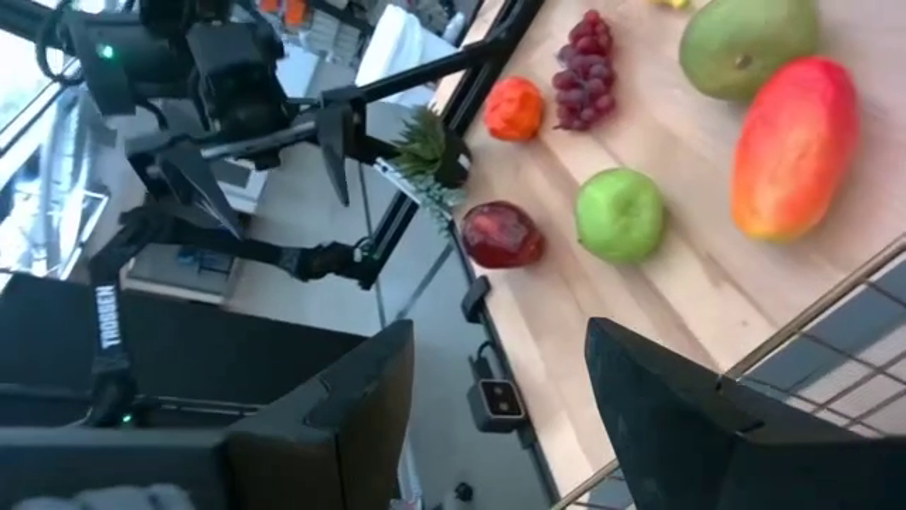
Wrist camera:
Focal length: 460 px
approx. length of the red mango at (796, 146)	11.1 centimetres.
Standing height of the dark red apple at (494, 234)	7.3 centimetres.
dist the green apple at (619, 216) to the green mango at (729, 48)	13.0 centimetres.
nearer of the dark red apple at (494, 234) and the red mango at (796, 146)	The red mango.
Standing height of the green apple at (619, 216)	6.8 centimetres.
